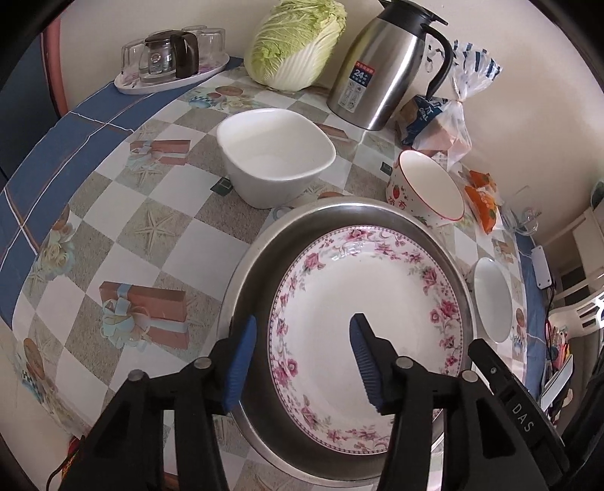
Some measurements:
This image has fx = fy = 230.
Question: Tell me: the pale blue bowl @ (493, 298) or the wide steel basin @ (261, 272), which is nearer the camera?
Answer: The wide steel basin

Question: Tell me: the spot at pixel (406, 207) or the checkered tablecloth @ (125, 227), which is nearer the camera?
Answer: The checkered tablecloth @ (125, 227)

Question: Tell me: the white squarish bowl @ (276, 155) or the floral-rimmed plate @ (378, 302), which is nearer the camera?
Answer: The floral-rimmed plate

Question: Tell me: the spot at pixel (461, 327) or the spot at pixel (228, 89), which is nearer the camera?
Answer: The spot at pixel (461, 327)

Question: Tell me: the spot at pixel (154, 171) or the spot at pixel (175, 82), which is nearer the camera?
Answer: The spot at pixel (154, 171)

Question: Tell me: the spot at pixel (267, 267) or the strawberry bowl @ (427, 185), which is nearer the camera?
Answer: The spot at pixel (267, 267)

Question: Next, the distance between the floral-rimmed plate @ (378, 302) and the checkered tablecloth @ (125, 227).
Answer: 0.255 meters

